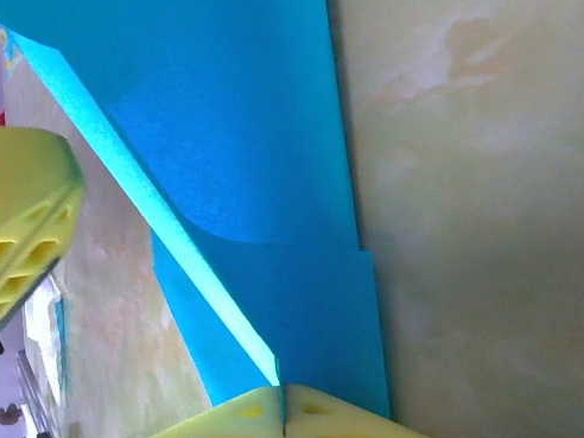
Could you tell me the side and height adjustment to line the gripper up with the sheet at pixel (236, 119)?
0.8 cm left and 5.6 cm up should do it.
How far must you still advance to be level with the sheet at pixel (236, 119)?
Around 0.8 cm forward.
